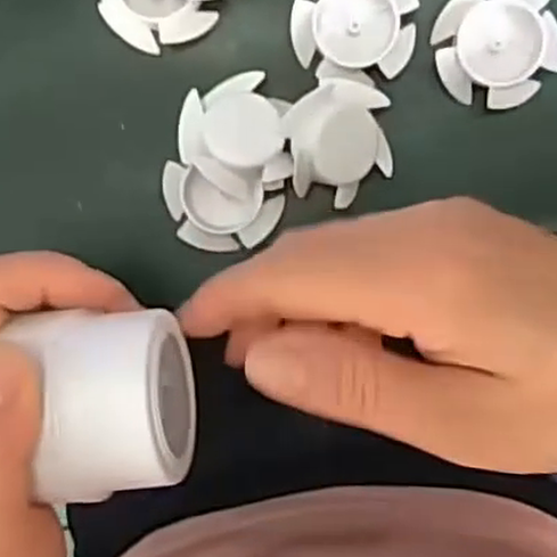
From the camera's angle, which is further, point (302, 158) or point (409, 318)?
point (302, 158)

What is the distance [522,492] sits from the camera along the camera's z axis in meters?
0.454

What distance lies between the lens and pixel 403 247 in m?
0.207

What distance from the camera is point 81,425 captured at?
21.2 cm

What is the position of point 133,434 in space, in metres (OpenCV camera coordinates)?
(-0.038, 0.040, 0.211)

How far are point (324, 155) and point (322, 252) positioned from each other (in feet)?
0.178

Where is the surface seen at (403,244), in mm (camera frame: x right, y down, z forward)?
(32, -9, 207)

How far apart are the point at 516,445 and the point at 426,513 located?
22.4 centimetres

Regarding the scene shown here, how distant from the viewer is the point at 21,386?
0.205 meters

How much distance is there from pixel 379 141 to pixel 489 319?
9.7cm

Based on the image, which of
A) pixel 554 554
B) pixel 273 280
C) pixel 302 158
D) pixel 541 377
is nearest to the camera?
pixel 541 377

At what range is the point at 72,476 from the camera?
8.48 inches

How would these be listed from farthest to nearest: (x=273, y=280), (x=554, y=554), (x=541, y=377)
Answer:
1. (x=554, y=554)
2. (x=273, y=280)
3. (x=541, y=377)

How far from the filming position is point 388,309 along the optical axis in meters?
0.207

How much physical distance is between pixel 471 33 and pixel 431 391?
0.436 feet

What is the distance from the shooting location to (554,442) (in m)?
0.202

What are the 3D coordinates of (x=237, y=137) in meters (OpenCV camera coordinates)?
(-0.013, -0.046, 0.265)

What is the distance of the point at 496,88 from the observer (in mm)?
267

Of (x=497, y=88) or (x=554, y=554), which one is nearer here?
(x=497, y=88)

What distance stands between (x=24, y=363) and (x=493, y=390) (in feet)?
0.386

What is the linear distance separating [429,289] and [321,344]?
0.031 meters

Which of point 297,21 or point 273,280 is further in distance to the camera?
point 297,21

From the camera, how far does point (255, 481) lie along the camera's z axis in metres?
0.478
